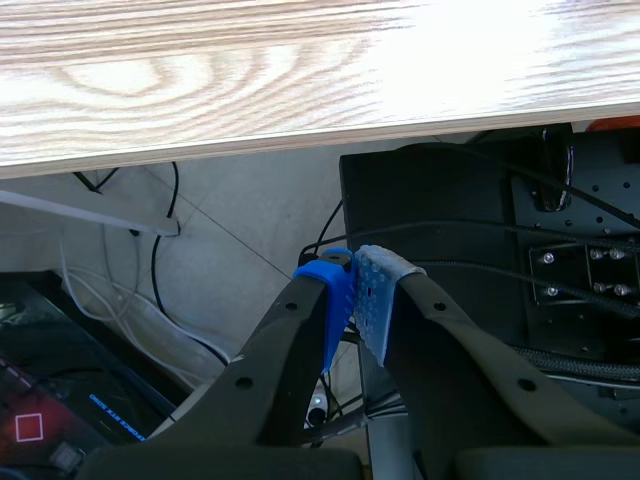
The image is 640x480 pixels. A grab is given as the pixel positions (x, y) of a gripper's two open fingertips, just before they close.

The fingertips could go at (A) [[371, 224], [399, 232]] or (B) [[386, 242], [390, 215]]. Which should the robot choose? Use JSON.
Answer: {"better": "B", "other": "too_narrow"}

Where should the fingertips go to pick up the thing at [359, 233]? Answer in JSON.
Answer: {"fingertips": [[382, 214], [388, 242]]}

